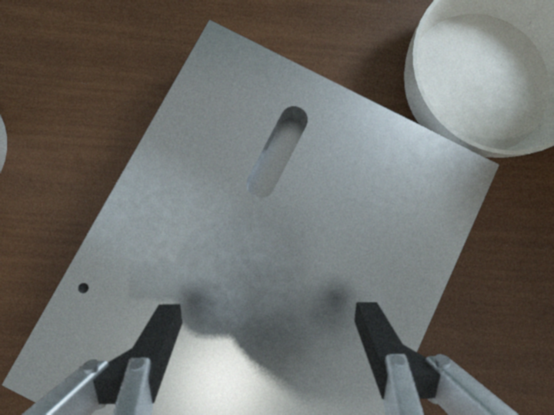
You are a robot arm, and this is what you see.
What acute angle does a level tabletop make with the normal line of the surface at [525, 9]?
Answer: 14 degrees
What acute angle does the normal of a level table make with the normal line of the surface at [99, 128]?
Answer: 0 degrees
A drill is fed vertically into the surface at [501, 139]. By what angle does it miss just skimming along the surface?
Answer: 90 degrees
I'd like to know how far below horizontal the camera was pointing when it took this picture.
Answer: 84 degrees
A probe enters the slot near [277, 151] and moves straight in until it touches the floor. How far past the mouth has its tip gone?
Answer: 0.7 inches
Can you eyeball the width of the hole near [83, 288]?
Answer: 0.2 inches
